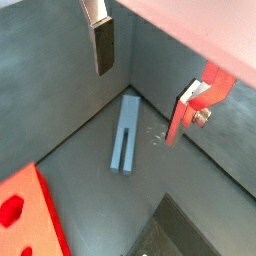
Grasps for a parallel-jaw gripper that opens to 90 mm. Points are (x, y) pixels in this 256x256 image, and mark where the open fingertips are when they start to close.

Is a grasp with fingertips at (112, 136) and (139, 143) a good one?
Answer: Yes

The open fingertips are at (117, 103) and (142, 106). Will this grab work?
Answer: No

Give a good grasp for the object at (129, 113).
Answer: [[113, 130], [140, 134]]

